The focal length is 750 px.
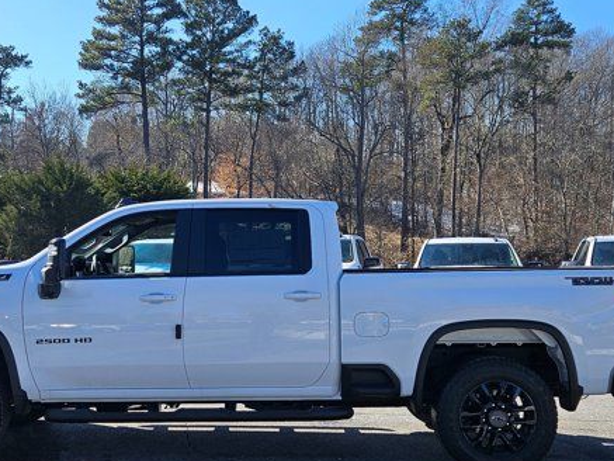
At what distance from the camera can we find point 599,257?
1317 centimetres

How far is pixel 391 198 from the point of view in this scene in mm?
59379

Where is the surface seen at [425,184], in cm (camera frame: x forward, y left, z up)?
(5780, -894, 346)

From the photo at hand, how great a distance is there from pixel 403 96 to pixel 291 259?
48542 millimetres

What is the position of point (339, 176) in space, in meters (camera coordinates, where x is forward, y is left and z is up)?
(57.85, -2.45, 4.15)

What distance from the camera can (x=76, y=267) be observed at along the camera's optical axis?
575 centimetres

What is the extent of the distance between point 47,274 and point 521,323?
11.6ft

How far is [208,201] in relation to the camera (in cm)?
590

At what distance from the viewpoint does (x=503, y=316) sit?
18.5 ft

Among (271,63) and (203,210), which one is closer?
(203,210)

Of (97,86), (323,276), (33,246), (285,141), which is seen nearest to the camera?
(323,276)

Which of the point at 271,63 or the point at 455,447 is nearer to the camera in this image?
the point at 455,447

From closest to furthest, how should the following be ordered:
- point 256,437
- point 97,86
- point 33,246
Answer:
point 256,437 → point 33,246 → point 97,86

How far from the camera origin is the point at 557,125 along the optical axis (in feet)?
173

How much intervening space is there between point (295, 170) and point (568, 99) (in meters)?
20.5

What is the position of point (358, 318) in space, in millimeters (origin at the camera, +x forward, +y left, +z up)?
(5645, -389, -663)

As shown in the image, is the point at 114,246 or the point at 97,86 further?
the point at 97,86

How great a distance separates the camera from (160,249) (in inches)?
234

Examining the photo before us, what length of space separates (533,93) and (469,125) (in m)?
5.10

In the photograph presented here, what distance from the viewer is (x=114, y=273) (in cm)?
589

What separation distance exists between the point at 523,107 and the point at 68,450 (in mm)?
48198

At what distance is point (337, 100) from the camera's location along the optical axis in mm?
54244

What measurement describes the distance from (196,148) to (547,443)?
2236 inches
